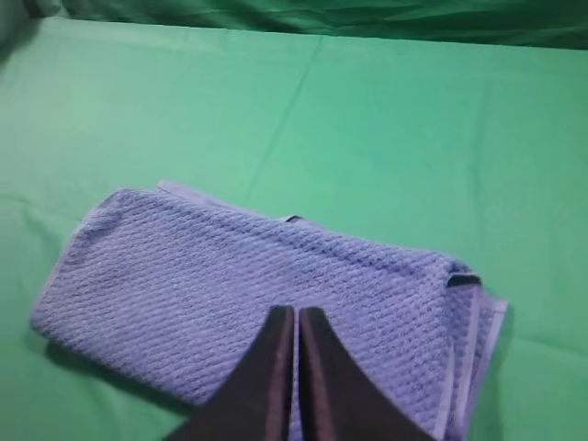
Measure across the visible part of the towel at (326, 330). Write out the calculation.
Actual span ≈ 41.6 cm
Edges: (59, 261), (485, 371)
Span in the image = sqrt((485 - 59)^2 + (371 - 261)^2) = 440 px
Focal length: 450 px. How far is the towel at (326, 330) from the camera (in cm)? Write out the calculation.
Depth = focal length * actual span / span in the image = 450 * 41.6 / 440 = 42.5 cm
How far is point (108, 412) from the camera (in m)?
0.425
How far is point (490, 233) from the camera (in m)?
0.428
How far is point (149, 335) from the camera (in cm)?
42.5
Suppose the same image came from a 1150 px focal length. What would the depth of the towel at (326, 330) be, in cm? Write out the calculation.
Depth = focal length * actual span / span in the image = 1150 * 41.6 / 440 = 108.7 cm
